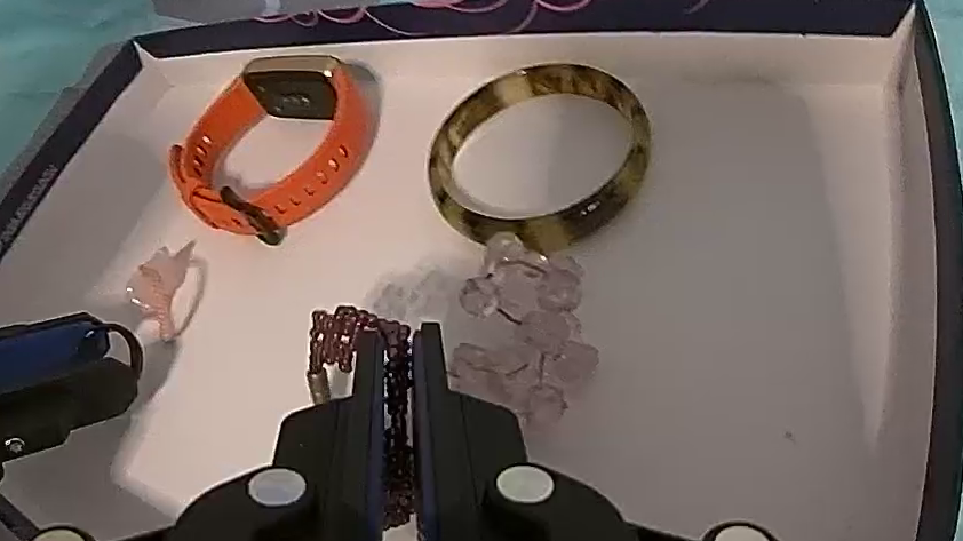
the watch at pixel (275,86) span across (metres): 0.07
